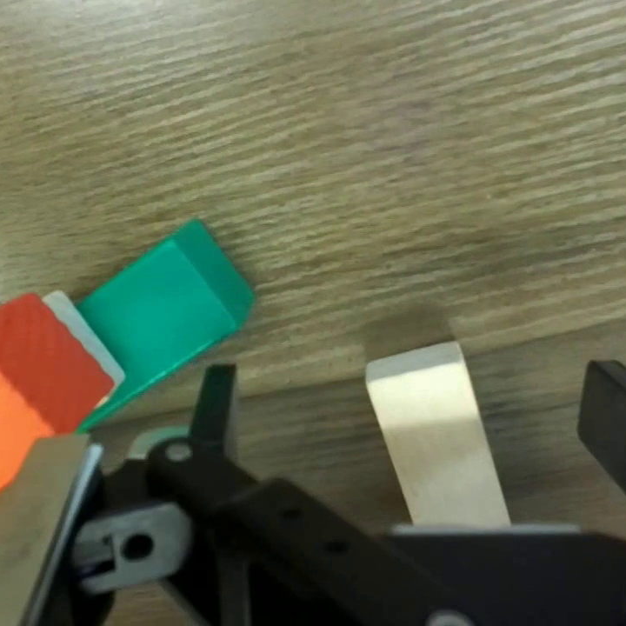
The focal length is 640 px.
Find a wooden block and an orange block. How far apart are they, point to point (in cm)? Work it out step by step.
Wooden block: at (418, 381), depth ≈ 18.0 cm
Orange block: at (4, 389), depth ≈ 12.4 cm
Difference across the image ≈ 9.0 cm
Depth difference = 18.0 − 12.4 = 5.6 cm
Straight-line distance = √(difference across the image² + depth difference²) = √(9.0² + 5.6²) = 10.6 cm
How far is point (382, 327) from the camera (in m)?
0.192
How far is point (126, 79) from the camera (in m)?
0.174
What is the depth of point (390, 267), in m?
0.186
